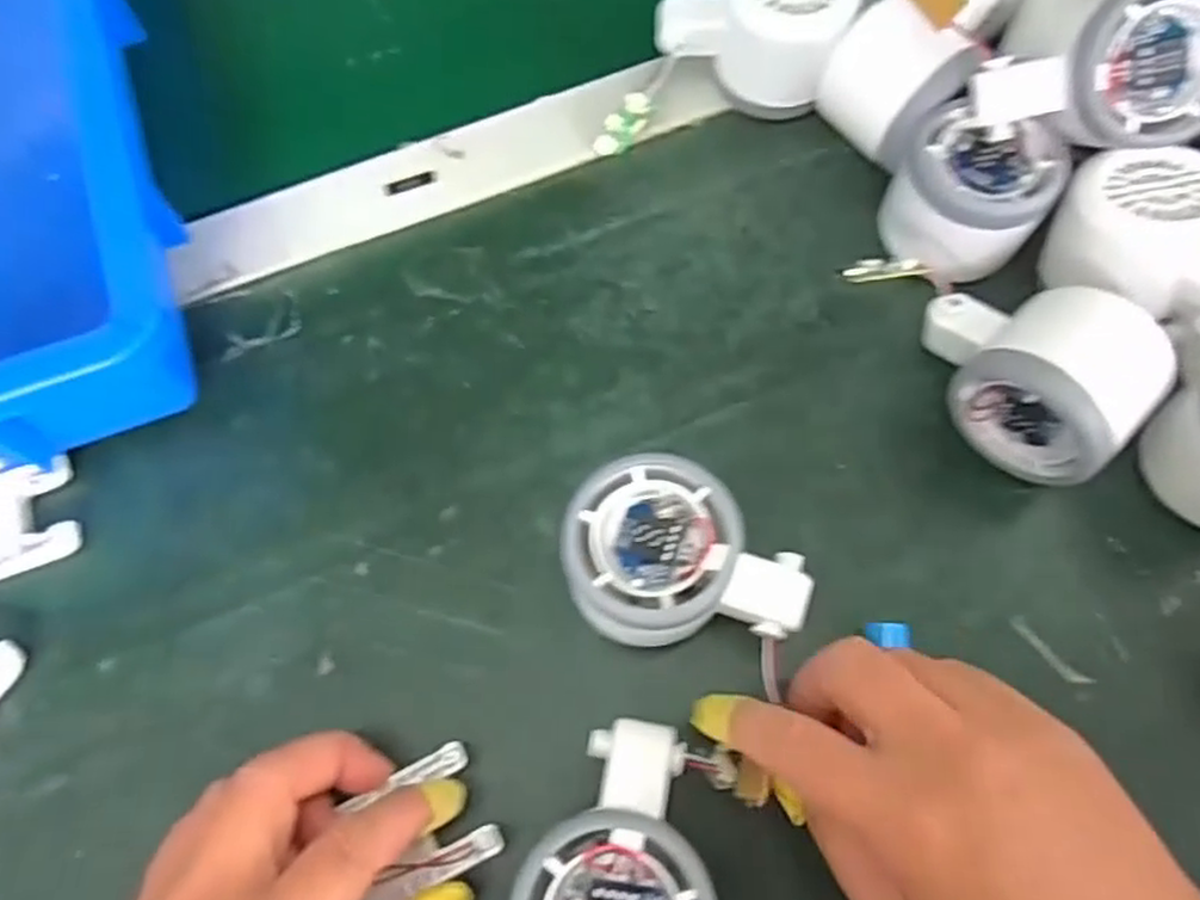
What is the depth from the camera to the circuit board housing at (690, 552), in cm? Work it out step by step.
Edges: (560, 555), (804, 557)
Physical size across the line of sight ≈ 8.8 cm
Size in the image = √((804 - 560)² + (557 - 555)²) = 244 px
Focal length ≈ 840 px
Distance from the camera = focal length · physical size / size in the image = 840 · 8.8 / 244 = 30.3 cm
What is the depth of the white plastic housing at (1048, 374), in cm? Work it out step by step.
Edges: (922, 344), (1172, 344)
Physical size across the line of sight ≈ 9.7 cm
Size in the image = 1172 - 922 = 250 px
Distance from the camera = focal length · physical size / size in the image = 840 · 9.7 / 250 = 32.6 cm
